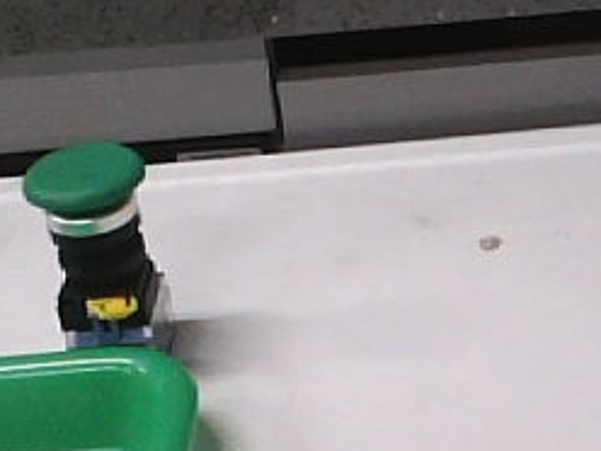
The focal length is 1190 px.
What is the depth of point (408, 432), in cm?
37.6
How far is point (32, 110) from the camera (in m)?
0.539
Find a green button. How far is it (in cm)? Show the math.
Position in the image: (81, 180)
Opposite edges: (25, 180), (141, 180)
Span in the image = 141 − 25 = 116 px
Actual span ≈ 3.6 cm
Distance = focal length × actual span ÷ span in the image = 1190 × 3.6 ÷ 116 = 36.9 cm
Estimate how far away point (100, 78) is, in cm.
53.2
